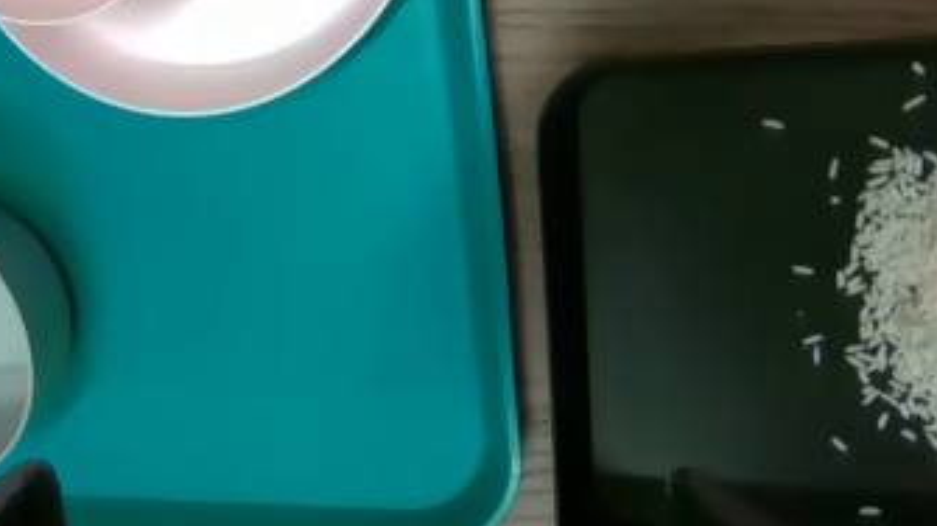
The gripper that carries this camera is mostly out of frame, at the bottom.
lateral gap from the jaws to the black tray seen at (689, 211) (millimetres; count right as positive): 110
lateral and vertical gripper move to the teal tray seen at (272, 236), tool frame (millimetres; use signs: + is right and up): (-33, -92)
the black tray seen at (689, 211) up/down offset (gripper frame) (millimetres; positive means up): -64
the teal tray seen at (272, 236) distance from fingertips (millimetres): 255
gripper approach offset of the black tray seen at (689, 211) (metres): 0.201
